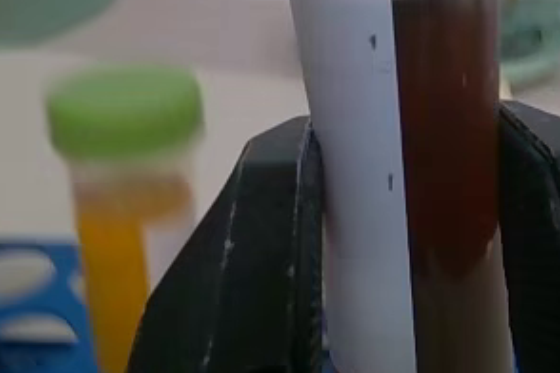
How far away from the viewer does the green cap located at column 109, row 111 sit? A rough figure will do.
The depth is 16 cm.
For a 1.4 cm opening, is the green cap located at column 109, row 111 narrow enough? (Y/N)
N
